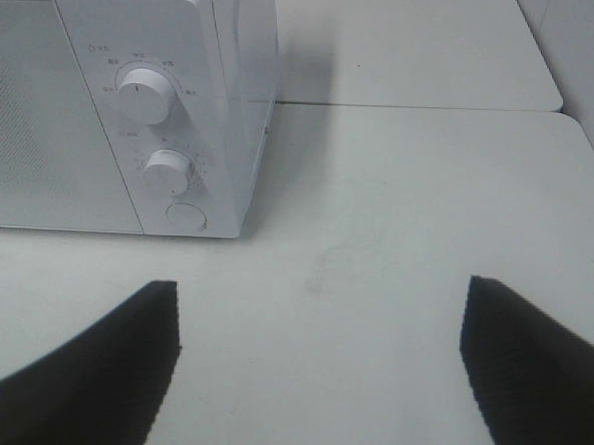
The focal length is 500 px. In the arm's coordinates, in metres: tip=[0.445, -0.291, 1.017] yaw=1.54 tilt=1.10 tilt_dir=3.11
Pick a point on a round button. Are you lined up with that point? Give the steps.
Round button: pixel (145, 93)
Where the gripper would land if lowered vertically: below the picture
Offset right in the picture ≈ -0.117 m
Offset up in the picture ≈ 0.228 m
Picture right, in the arm's axes = (cos(yaw), sin(yaw)) = (cos(1.54), sin(1.54)) = (0.031, 1.000)
Picture up, in the arm's axes = (-sin(yaw), cos(yaw)) = (-1.000, 0.031)
Move = offset right × picture right + offset up × picture up = -0.117 × (0.031, 1.000) + 0.228 × (-1.000, 0.031) = (-0.232, -0.110) m
Target = tip + move = (0.445, -0.291) + (-0.232, -0.110) = (0.213, -0.401) m
Length of the move = √((-0.232)² + (-0.110)²) = 0.257 m
Lined up (within 0.02 m)? 0.257 ≥ 0.02, so no
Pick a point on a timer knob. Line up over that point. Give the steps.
Timer knob: pixel (168, 171)
Where the gripper would land if lowered vertically: below the picture
Offset right in the picture ≈ -0.118 m
Offset up in the picture ≈ 0.224 m
Picture right, in the arm's axes = (cos(yaw), sin(yaw)) = (cos(1.54), sin(1.54)) = (0.031, 1.000)
Picture up, in the arm's axes = (-sin(yaw), cos(yaw)) = (-1.000, 0.031)
Move = offset right × picture right + offset up × picture up = -0.118 × (0.031, 1.000) + 0.224 × (-1.000, 0.031) = (-0.228, -0.111) m
Target = tip + move = (0.445, -0.291) + (-0.228, -0.111) = (0.217, -0.402) m
Length of the move = √((-0.228)² + (-0.111)²) = 0.254 m
Already lined up (within 0.02 m)? 0.254 ≥ 0.02, so no
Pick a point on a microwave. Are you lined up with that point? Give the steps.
Microwave: pixel (138, 68)
Where the gripper would land if lowered vertically: below the picture
Offset right in the picture ≈ -0.123 m
Offset up in the picture ≈ 0.242 m
Picture right, in the arm's axes = (cos(yaw), sin(yaw)) = (cos(1.54), sin(1.54)) = (0.031, 1.000)
Picture up, in the arm's axes = (-sin(yaw), cos(yaw)) = (-1.000, 0.031)
Move = offset right × picture right + offset up × picture up = -0.123 × (0.031, 1.000) + 0.242 × (-1.000, 0.031) = (-0.246, -0.115) m
Target = tip + move = (0.445, -0.291) + (-0.246, -0.115) = (0.199, -0.406) m
Length of the move = √((-0.246)² + (-0.115)²) = 0.272 m
Lined up (within 0.02 m)? 0.272 ≥ 0.02, so no
